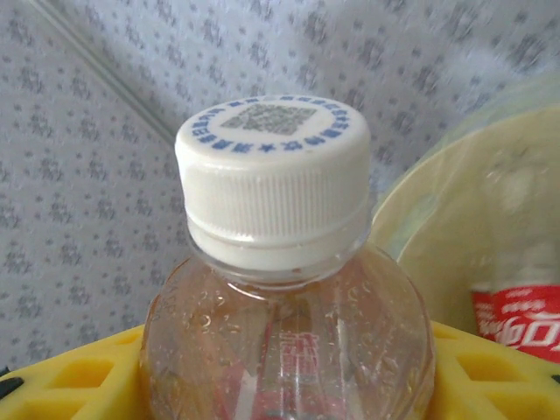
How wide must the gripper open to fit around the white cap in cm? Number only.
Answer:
3.8
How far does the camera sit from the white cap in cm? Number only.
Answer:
6.0
